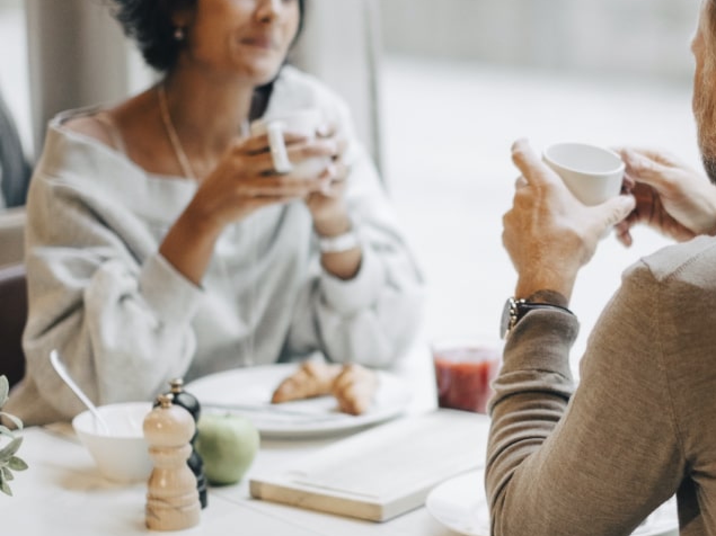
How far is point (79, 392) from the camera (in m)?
3.403
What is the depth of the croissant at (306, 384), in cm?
359.1
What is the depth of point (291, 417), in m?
3.567
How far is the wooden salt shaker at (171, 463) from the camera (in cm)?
325.7
